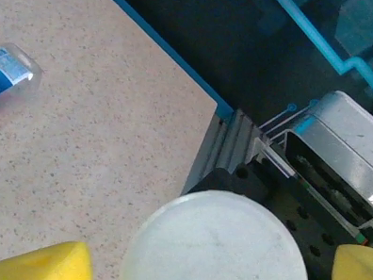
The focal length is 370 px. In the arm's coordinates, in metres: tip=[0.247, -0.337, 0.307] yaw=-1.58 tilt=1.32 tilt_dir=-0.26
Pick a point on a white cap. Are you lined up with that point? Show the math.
White cap: pixel (216, 275)
Spot straight below the gripper: (211, 263)
Error right in the picture ≈ -0.007 m
Error up in the picture ≈ -0.008 m
Picture right, in the arm's axes = (cos(yaw), sin(yaw)) = (cos(-1.58), sin(-1.58)) = (-0.009, -1.000)
Picture up, in the arm's axes = (-sin(yaw), cos(yaw)) = (1.000, -0.009)
Move = error right × picture right + error up × picture up = -0.007 × (-0.009, -1.000) + (-0.008) × (1.000, -0.009) = (-0.008, 0.007) m
New position = tip + move = (0.247, -0.337) + (-0.008, 0.007) = (0.239, -0.330) m
Length of the move = √((-0.008)² + 0.007²) = 0.011 m
Lined up (within 0.02 m)? 0.011 < 0.02, so yes
